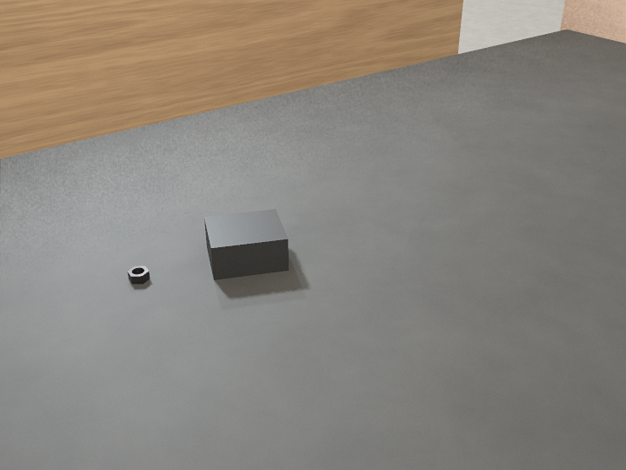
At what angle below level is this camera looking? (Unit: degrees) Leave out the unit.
30

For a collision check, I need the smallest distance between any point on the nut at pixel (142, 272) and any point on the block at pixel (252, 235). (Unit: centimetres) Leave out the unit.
4.3

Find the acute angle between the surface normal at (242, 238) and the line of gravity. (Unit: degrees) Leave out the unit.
0

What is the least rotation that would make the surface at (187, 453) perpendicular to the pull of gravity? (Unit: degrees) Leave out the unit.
0

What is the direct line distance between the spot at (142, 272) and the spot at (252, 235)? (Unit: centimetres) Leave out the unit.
8.1

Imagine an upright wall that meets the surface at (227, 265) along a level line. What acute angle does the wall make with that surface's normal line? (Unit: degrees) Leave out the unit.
90

